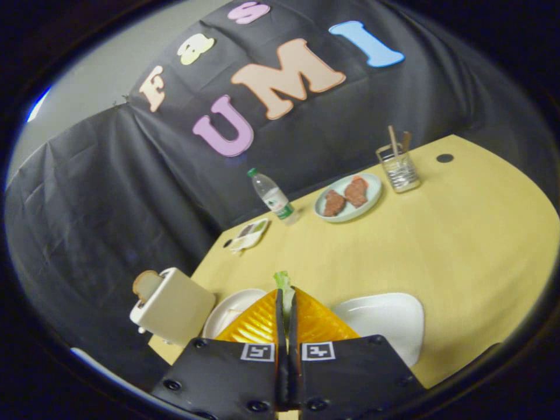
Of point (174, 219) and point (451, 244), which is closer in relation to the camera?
point (451, 244)

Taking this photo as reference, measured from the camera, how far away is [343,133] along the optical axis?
0.686m

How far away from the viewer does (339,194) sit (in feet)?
1.963

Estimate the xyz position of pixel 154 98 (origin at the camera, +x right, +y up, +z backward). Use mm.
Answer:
(-827, 834, -817)

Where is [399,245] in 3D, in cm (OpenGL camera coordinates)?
(22.3, -7.4, -30.3)

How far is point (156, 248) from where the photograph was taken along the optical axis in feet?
2.806

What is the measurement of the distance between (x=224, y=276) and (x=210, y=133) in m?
0.784

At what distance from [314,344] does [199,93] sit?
3.635 feet

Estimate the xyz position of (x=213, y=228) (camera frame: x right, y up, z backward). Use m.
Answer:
(-0.420, -0.129, -1.145)

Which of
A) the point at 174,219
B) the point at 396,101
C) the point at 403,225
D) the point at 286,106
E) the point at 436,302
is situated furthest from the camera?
the point at 174,219

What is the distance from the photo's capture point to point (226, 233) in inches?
37.75

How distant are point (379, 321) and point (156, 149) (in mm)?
1417

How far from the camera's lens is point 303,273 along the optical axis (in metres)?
0.401

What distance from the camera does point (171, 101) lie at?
2.649 ft

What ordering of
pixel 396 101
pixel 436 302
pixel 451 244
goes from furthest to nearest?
pixel 396 101 → pixel 451 244 → pixel 436 302

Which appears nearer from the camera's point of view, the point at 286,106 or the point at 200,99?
the point at 286,106

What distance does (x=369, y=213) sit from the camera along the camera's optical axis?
1.447 ft

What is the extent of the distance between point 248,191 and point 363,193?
0.660 metres

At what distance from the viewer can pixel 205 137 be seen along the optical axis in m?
0.904

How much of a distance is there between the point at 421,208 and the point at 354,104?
532 millimetres

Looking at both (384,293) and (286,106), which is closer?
(384,293)

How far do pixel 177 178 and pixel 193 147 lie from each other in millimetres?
256

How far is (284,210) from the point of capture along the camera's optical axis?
2.030 ft
